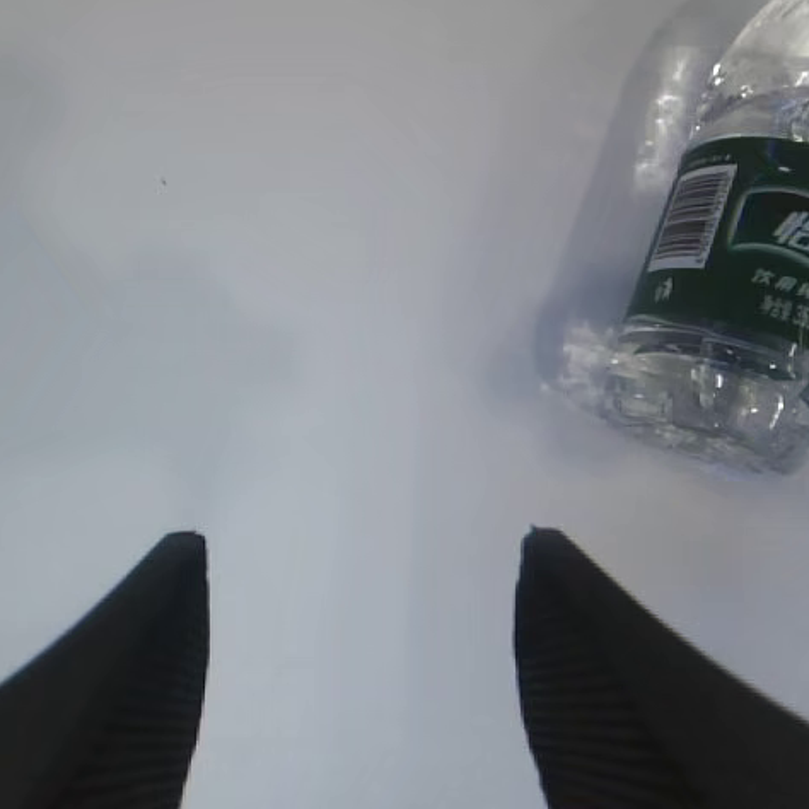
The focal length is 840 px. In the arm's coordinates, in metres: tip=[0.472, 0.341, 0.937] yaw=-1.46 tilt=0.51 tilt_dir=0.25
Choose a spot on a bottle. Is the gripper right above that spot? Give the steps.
Bottle: pixel (733, 343)
Spot straight below the gripper: (389, 535)
Error right in the picture ≈ 0.092 m
Error up in the picture ≈ 0.054 m
Picture right, in the arm's axes = (cos(yaw), sin(yaw)) = (cos(-1.46), sin(-1.46)) = (0.111, -0.994)
Picture up, in the arm's axes = (-sin(yaw), cos(yaw)) = (0.994, 0.111)
Move = error right × picture right + error up × picture up = 0.092 × (0.111, -0.994) + 0.054 × (0.994, 0.111) = (0.064, -0.085) m
Goal = tip + move = (0.472, 0.341) + (0.064, -0.085) = (0.536, 0.256) m
Length of the move = √(0.064² + (-0.085)²) = 0.106 m
Lined up (within 0.02 m)? 0.106 ≥ 0.02, so no
